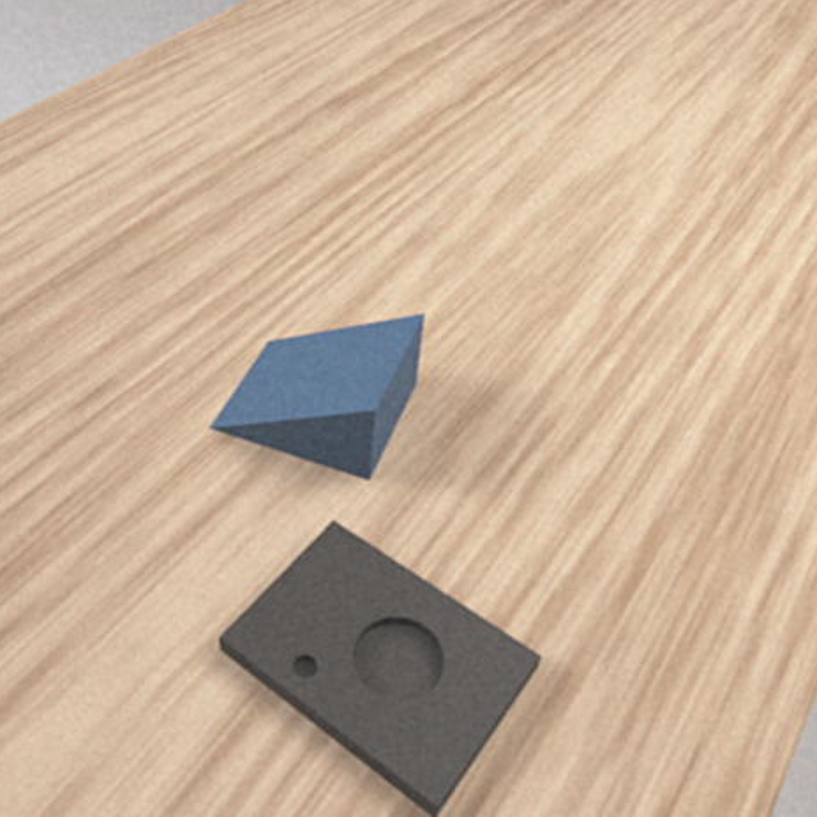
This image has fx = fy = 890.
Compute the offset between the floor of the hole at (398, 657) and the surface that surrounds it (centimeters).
0.6
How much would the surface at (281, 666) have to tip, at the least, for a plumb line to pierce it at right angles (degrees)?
0
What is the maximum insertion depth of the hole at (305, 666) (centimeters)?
0.5
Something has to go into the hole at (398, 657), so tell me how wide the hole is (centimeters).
3.6
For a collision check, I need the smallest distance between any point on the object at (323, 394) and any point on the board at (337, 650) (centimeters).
3.5
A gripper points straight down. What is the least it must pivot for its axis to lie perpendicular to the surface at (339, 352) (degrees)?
30
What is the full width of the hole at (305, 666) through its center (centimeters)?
1.0
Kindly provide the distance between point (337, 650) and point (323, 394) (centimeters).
12.2
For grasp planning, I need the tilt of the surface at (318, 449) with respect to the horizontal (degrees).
90
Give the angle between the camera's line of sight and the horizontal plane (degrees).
46
